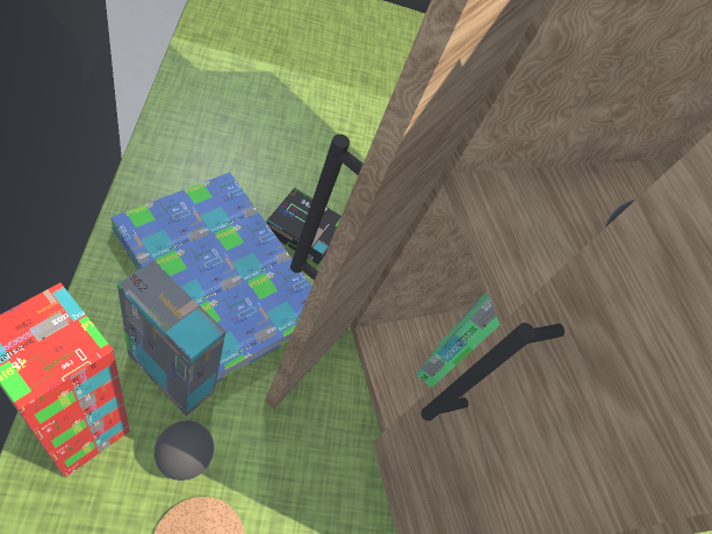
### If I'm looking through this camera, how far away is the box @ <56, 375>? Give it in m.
0.431 meters

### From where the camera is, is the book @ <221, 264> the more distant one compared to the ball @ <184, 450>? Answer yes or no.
yes

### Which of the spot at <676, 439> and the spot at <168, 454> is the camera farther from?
the spot at <168, 454>

